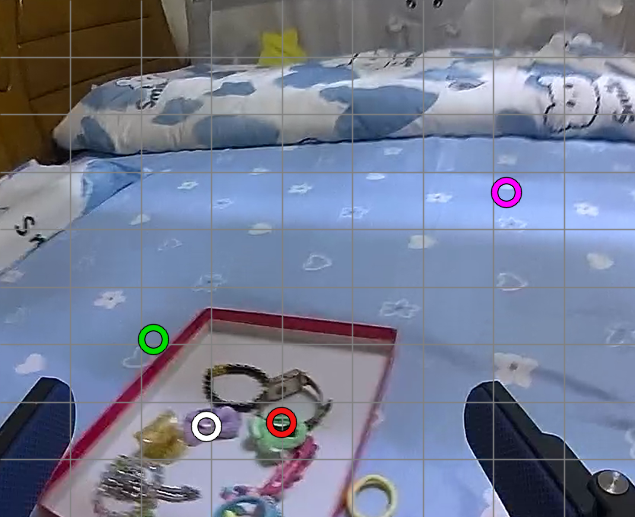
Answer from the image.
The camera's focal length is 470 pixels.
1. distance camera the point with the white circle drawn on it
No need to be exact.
About 357 millimetres.
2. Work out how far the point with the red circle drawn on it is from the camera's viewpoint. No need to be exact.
It's roughly 352 millimetres from the lens.
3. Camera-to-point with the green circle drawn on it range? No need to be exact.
It's about 495 millimetres away.
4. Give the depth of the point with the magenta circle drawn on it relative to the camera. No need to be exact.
728 millimetres.
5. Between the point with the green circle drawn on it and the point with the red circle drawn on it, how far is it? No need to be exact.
Around 213 millimetres, point to point.
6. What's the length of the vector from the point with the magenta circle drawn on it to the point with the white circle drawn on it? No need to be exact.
roughly 599 millimetres
